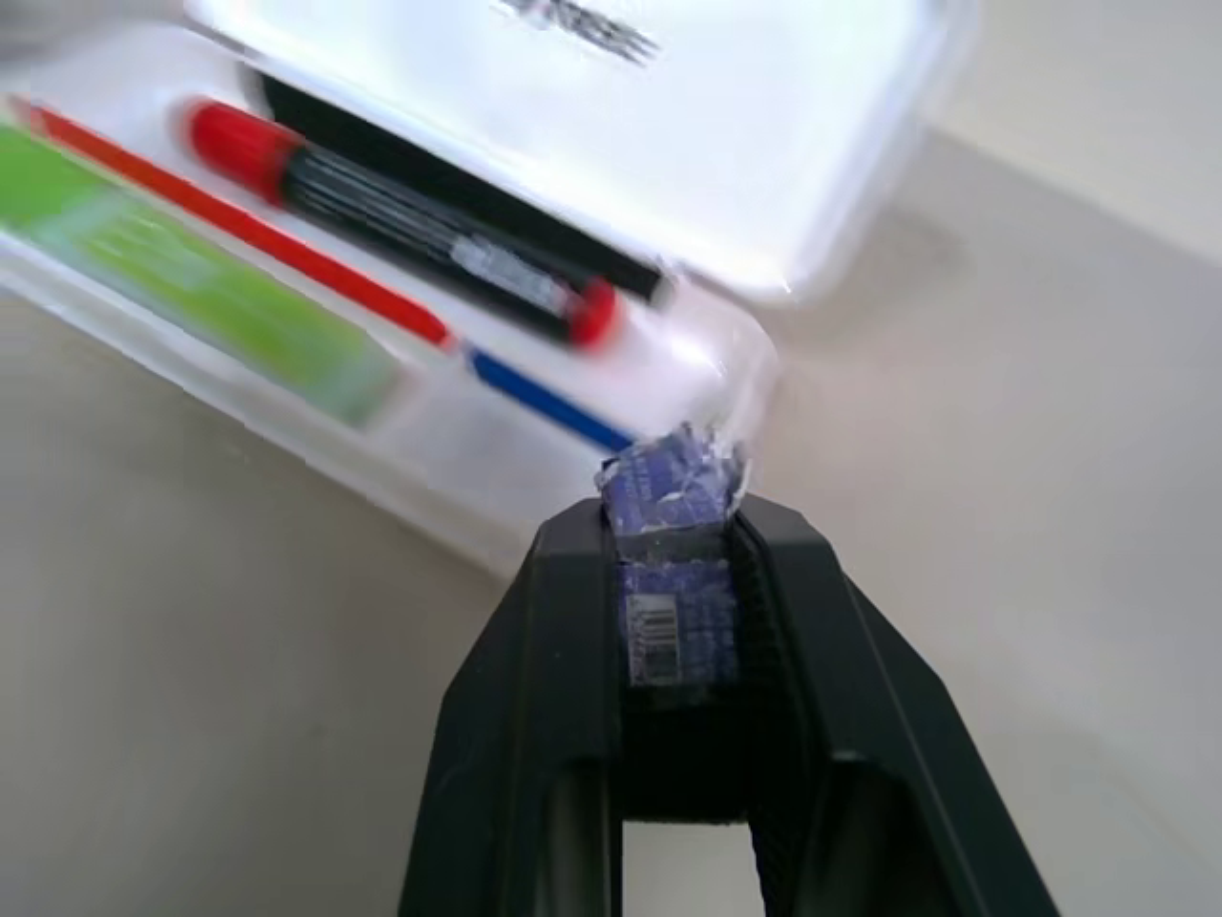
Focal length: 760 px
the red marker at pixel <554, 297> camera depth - 19.7 cm
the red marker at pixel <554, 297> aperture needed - 1.9 cm
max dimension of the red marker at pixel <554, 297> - 12.5 cm
